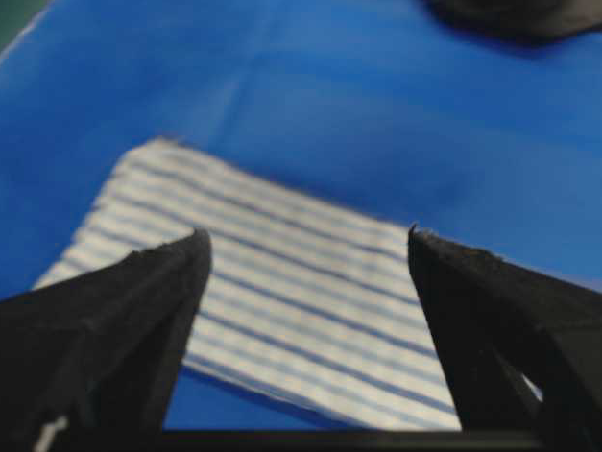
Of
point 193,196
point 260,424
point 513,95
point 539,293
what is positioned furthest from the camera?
point 513,95

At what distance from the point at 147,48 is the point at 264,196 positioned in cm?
17.6

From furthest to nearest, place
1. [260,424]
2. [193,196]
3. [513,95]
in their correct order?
[513,95] → [193,196] → [260,424]

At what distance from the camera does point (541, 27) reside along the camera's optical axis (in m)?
0.53

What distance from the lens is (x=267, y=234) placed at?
0.38 m

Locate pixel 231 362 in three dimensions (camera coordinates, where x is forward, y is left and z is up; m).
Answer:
(0.328, 0.037, -0.073)

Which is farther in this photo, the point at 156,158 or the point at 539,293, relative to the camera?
the point at 156,158

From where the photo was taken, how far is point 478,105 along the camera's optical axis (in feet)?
1.60

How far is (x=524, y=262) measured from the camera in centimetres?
39.7

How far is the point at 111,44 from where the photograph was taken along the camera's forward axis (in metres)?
0.48

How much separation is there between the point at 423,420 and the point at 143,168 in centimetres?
23.5

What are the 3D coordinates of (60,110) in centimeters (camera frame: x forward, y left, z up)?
(42.9, 17.1, 8.2)

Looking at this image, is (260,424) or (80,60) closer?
(260,424)

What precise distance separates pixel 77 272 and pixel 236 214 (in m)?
0.10

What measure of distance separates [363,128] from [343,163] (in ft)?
0.14

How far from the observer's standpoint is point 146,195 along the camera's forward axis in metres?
0.39

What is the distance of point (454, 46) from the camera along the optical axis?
20.91 inches

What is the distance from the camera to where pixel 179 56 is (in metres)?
0.48

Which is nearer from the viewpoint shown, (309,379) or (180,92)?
(309,379)

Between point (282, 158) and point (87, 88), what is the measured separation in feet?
0.51

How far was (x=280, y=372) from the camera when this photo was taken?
0.33 metres

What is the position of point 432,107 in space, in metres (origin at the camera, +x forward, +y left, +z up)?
(0.480, -0.103, 0.092)

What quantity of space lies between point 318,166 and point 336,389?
0.535 ft
